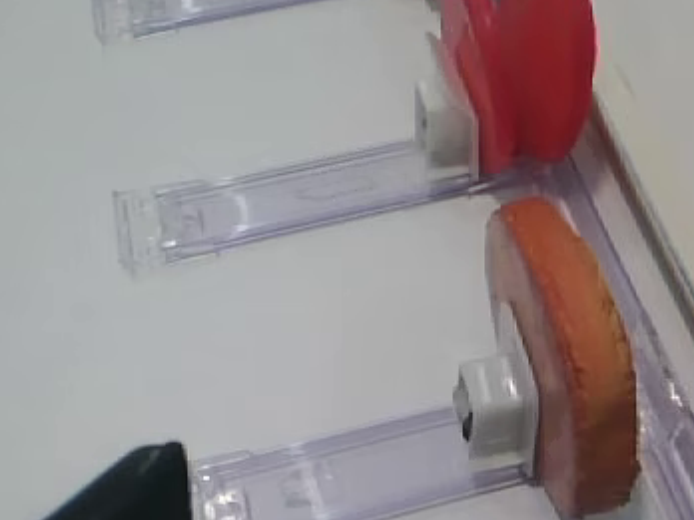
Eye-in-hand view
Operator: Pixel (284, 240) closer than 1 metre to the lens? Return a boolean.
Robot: true
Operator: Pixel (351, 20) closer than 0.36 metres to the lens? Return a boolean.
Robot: false
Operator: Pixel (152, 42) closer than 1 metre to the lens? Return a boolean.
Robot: true
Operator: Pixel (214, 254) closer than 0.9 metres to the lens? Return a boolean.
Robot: true
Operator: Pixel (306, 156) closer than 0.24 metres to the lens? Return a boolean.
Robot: false
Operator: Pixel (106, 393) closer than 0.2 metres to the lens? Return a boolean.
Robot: false
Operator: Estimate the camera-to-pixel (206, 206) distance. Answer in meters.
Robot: about 0.412 metres
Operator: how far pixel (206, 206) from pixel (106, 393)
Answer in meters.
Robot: about 0.089 metres
